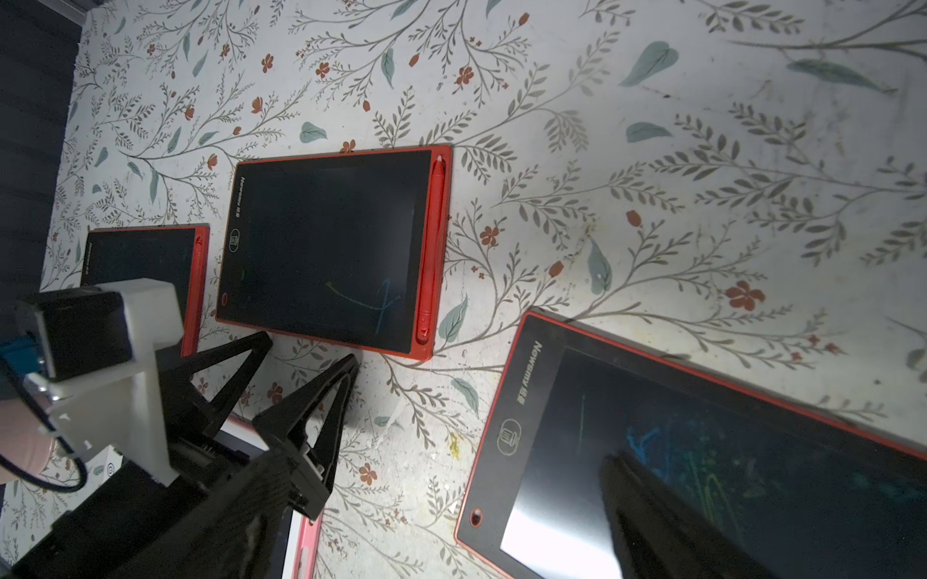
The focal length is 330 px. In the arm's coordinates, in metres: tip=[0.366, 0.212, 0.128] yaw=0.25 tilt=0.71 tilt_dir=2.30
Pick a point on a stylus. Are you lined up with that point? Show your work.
Stylus: at (436, 189)
Where the gripper would land if it went straight down: (517, 402)
Offset right in the image ≈ -0.054 m
Offset up in the image ≈ 0.133 m
Image right, in the arm's axes = (cos(yaw), sin(yaw)) = (cos(0.25), sin(0.25)) = (0.969, 0.247)
Image up, in the arm's axes = (-sin(yaw), cos(yaw)) = (-0.247, 0.969)
Move = offset right × image right + offset up × image up = -0.054 × (0.969, 0.247) + 0.133 × (-0.247, 0.969) = (-0.085, 0.116) m
Goal = tip + move = (0.366, 0.212) + (-0.085, 0.116) = (0.281, 0.328) m
Distance to move = √((-0.085)² + 0.116²) = 0.144 m
Lined up (within 0.02 m)? 0.144 ≥ 0.02, so no
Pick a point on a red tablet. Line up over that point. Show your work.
Red tablet: at (162, 254)
Where the gripper would land if it went straight down: (517, 402)
Offset right in the image ≈ -0.366 m
Offset up in the image ≈ 0.114 m
Image right, in the arm's axes = (cos(yaw), sin(yaw)) = (cos(0.25), sin(0.25)) = (0.969, 0.247)
Image up, in the arm's axes = (-sin(yaw), cos(yaw)) = (-0.247, 0.969)
Move = offset right × image right + offset up × image up = -0.366 × (0.969, 0.247) + 0.114 × (-0.247, 0.969) = (-0.383, 0.020) m
Goal = tip + move = (0.366, 0.212) + (-0.383, 0.020) = (-0.017, 0.232) m
Distance to move = √((-0.383)² + 0.020²) = 0.384 m
Lined up before the move (within 0.02 m)? 0.384 ≥ 0.02, so no
